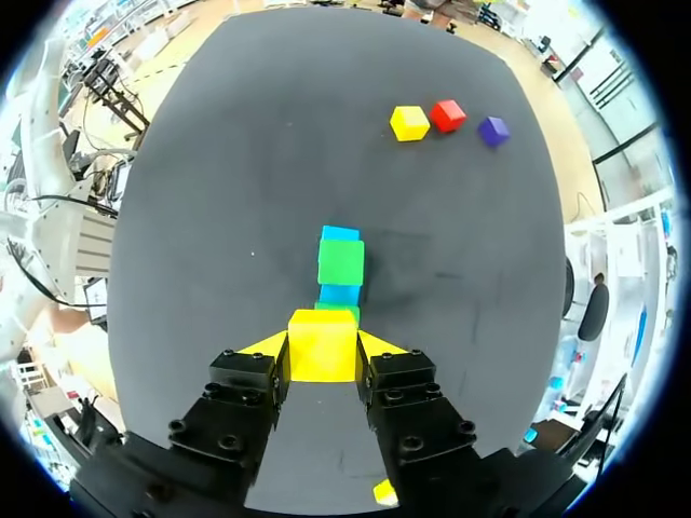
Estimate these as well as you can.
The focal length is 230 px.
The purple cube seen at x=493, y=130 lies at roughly 21 cm from the camera.
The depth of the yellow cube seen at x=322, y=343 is 10 cm.
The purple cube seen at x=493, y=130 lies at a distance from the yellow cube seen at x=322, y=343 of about 32 cm.
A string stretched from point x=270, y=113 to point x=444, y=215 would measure 23 cm.
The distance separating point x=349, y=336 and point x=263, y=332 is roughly 13 cm.
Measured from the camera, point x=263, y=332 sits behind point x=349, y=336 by 10 cm.
